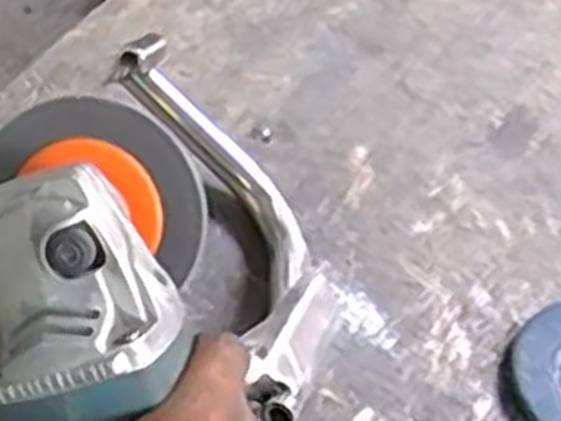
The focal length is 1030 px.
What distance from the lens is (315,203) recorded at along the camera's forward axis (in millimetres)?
660

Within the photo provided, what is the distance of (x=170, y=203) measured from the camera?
41.2cm

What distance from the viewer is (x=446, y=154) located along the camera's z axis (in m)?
0.700

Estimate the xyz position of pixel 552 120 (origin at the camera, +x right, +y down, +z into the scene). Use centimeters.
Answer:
(17.5, -5.8, 73.7)

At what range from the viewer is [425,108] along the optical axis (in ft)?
2.382

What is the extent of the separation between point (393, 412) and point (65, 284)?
28.2 centimetres

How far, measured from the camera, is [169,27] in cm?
74.9

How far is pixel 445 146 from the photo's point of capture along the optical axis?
0.705 meters

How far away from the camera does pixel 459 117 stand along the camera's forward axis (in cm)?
72.5

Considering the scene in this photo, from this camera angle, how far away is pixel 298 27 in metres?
0.768

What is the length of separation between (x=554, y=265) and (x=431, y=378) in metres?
0.113

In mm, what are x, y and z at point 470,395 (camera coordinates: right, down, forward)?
(102, 102, 592)

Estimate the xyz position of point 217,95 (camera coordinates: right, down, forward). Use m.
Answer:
(-0.044, -0.078, 0.709)

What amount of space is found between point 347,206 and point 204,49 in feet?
0.541

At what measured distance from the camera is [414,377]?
59.3 cm

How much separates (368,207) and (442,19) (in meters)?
0.194
